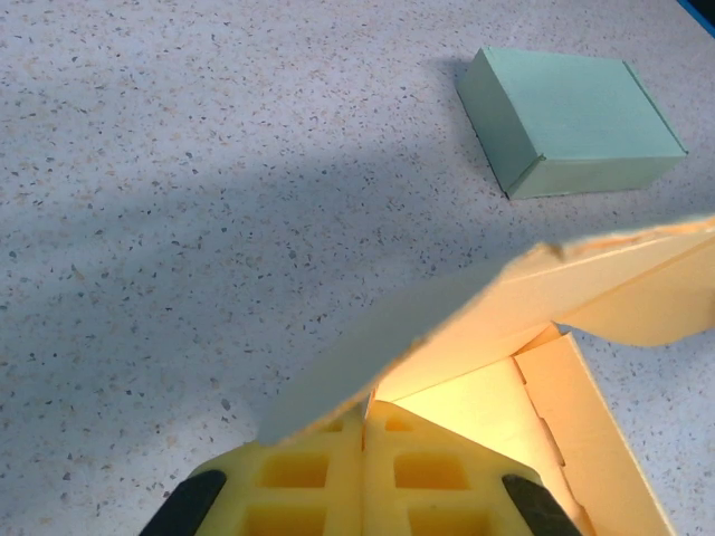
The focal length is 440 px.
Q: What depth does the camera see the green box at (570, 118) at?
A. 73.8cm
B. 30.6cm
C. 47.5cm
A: B. 30.6cm
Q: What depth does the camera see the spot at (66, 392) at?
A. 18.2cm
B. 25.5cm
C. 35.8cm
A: A. 18.2cm
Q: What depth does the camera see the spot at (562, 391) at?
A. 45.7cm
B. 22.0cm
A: B. 22.0cm
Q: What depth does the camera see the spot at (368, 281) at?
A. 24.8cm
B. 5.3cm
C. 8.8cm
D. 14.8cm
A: A. 24.8cm
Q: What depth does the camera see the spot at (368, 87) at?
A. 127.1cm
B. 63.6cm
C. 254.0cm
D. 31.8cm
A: D. 31.8cm
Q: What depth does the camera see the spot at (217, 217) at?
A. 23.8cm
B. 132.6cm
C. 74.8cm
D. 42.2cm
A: A. 23.8cm
